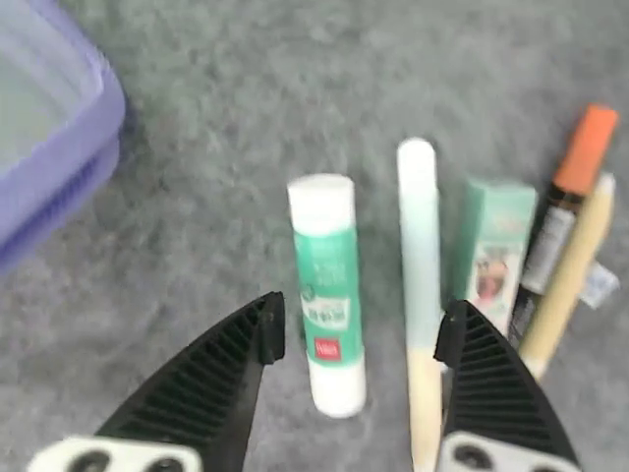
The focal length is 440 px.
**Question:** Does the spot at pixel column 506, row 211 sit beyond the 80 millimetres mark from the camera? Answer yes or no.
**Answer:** yes

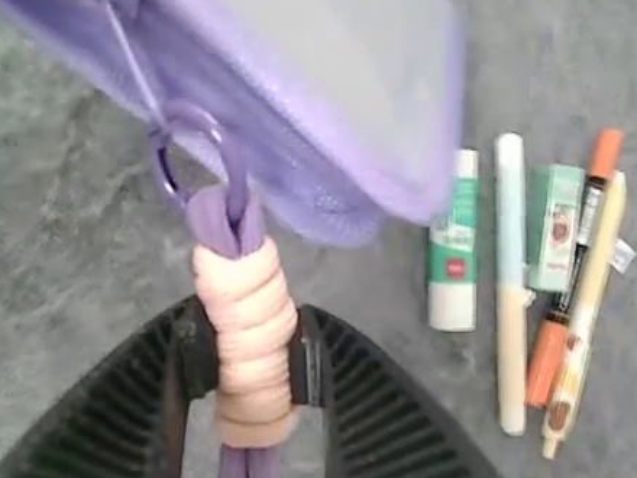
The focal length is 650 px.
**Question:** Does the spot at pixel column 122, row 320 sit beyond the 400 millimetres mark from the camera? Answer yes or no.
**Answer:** no

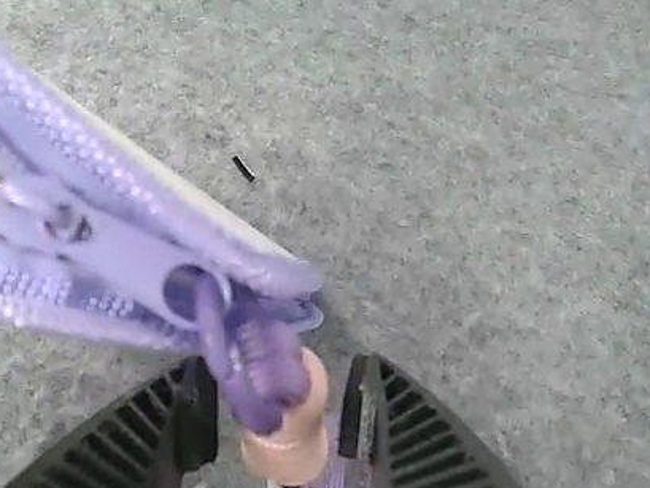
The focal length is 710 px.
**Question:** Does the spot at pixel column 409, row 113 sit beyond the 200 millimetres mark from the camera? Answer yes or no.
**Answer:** yes

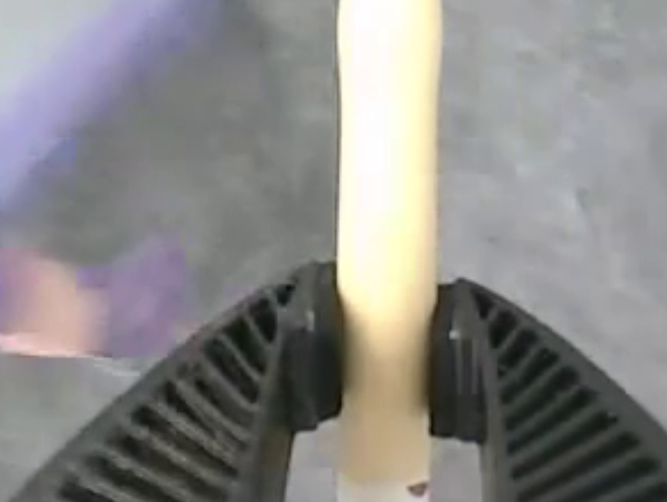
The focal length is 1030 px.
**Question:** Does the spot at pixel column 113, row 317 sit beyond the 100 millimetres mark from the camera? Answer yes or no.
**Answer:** yes

